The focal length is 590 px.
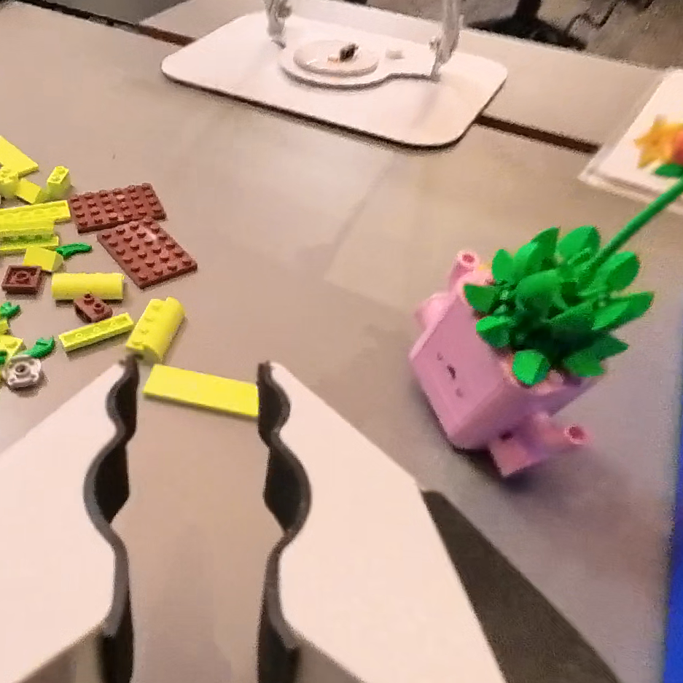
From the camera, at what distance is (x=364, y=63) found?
0.471 m

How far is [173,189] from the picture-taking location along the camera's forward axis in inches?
13.26

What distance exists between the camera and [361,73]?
0.465 meters

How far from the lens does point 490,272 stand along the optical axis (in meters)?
0.219

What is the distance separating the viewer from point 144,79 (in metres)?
0.439

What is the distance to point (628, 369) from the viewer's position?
0.285m

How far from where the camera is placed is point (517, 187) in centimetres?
39.1
